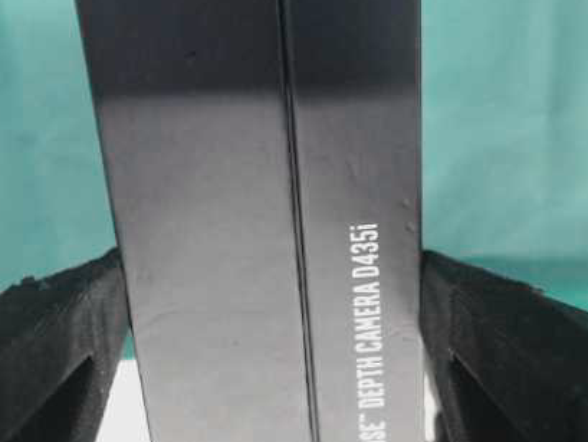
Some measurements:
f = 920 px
Q1. Of point (332, 29) and point (492, 324), which has the smaller depth? Use a full sentence.
A1. Of point (492, 324) and point (332, 29), the one nearer the lens is point (492, 324).

Q2. For this image, determine the depth of point (391, 105). Measure in millimetres. Use a full sentence.
A2. The estimated depth of point (391, 105) from the camera is 147 millimetres.

Q3. Guess how far point (9, 182) is from the lens. Measure in millimetres. Use a full sentence.
A3. The picture puts point (9, 182) at a depth of 462 millimetres.

Q4. What distance is point (245, 221) from the camera at in millimetres? Use a full sentence.
A4. The range from the camera to point (245, 221) is 155 millimetres.

Q5. What's the z-distance of point (17, 412) from the camera in millimetres? Use a full sentence.
A5. From where the picture was taken, point (17, 412) is about 113 millimetres away.

